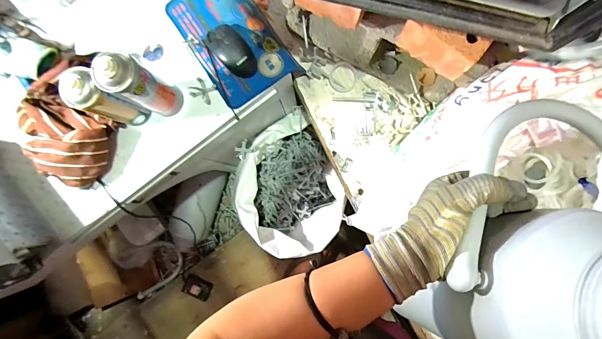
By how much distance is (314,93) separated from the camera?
0.736 meters

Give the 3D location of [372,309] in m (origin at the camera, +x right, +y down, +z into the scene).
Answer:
(0.062, 0.123, 0.287)

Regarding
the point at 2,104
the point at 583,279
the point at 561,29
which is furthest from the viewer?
the point at 2,104

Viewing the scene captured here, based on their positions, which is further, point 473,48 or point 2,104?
point 2,104

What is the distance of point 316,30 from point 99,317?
167.0cm

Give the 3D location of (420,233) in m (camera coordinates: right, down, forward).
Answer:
(0.104, 0.056, 0.287)

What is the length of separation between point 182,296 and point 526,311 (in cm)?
135.1

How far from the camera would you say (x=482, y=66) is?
1.731 feet

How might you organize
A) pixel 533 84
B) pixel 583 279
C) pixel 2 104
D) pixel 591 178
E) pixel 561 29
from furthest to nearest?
pixel 2 104, pixel 591 178, pixel 533 84, pixel 561 29, pixel 583 279

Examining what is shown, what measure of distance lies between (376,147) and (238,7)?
411 millimetres

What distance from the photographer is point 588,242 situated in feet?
0.800

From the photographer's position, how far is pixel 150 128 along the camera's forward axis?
670mm

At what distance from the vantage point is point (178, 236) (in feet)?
4.419

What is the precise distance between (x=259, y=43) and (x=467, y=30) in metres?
0.387

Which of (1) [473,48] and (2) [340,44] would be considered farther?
(2) [340,44]

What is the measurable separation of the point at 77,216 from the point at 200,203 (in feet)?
2.125

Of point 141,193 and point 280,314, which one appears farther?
point 141,193

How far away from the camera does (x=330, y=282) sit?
28.8 centimetres

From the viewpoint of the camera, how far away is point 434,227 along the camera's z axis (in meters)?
0.280

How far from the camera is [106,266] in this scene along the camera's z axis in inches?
60.63

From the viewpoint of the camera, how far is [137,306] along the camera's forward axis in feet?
4.901

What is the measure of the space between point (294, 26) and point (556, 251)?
62.7cm

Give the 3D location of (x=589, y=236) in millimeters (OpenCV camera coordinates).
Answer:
(218, 51, 247)
